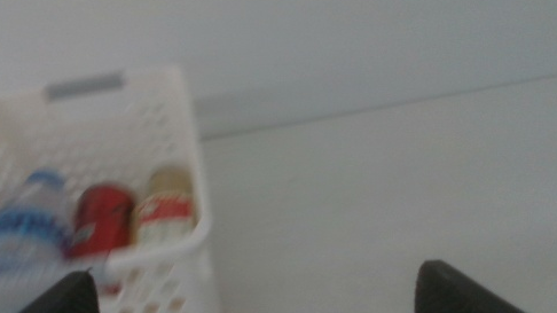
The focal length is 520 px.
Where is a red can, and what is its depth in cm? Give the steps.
Pixel: (103, 219)
Edge pixels: (74, 218), (131, 226)
Size in pixels = sqrt((131 - 74)**2 + (226 - 218)**2) = 58 px
Actual size ~ 4.6 cm
Distance = focal length * actual size / size in pixels = 520 * 4.6 / 58 = 41.2 cm
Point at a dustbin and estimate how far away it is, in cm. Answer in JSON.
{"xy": [165, 302], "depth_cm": 28.8}
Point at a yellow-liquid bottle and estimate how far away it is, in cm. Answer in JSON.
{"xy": [165, 203], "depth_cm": 41.1}
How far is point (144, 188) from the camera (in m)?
0.528
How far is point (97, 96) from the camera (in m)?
0.486
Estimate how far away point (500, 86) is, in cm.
63.7
